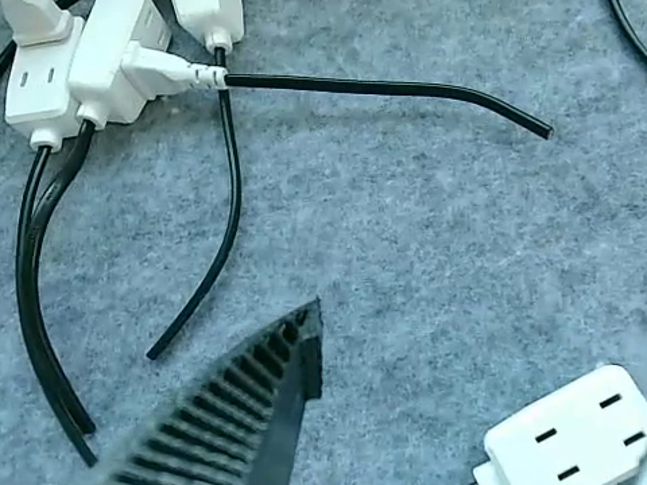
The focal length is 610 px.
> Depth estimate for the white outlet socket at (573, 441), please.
That's 17.7 cm.
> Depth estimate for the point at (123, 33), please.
That's 24.0 cm.
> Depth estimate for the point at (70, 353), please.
That's 23.6 cm.
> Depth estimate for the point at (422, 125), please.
That's 23.4 cm.
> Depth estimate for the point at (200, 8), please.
That's 23.9 cm.
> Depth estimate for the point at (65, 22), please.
That's 24.8 cm.
